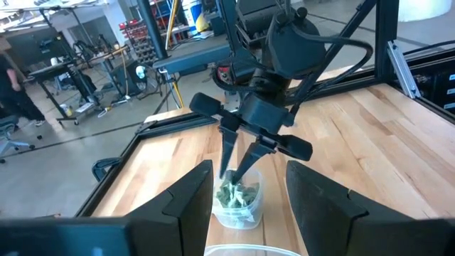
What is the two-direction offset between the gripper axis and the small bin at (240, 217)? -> Go 0.5 centimetres to the right and 17.2 centimetres down.
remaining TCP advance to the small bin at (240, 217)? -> Roughly 16.6 centimetres ahead of the tips.
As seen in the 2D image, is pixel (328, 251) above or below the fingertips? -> In the 2D image, pixel (328, 251) is below the fingertips.
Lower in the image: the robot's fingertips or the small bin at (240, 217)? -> In the image, the small bin at (240, 217) appears lower than the robot's fingertips.
